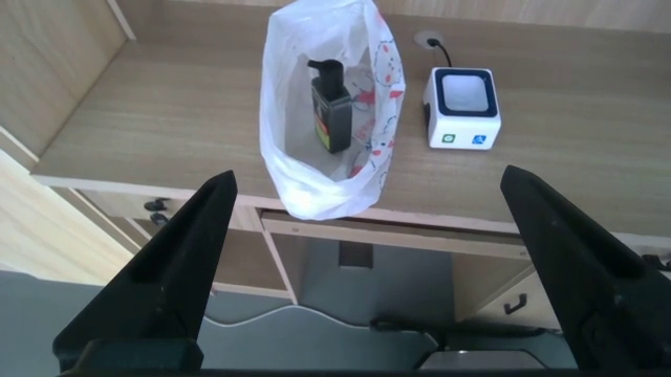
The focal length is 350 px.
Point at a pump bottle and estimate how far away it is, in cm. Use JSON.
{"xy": [330, 105], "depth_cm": 44.9}
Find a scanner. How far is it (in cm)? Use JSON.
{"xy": [463, 107], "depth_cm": 50.3}
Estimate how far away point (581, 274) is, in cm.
8.3
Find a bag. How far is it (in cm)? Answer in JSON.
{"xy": [304, 178], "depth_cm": 40.3}
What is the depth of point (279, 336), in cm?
107.1
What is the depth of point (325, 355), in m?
1.042
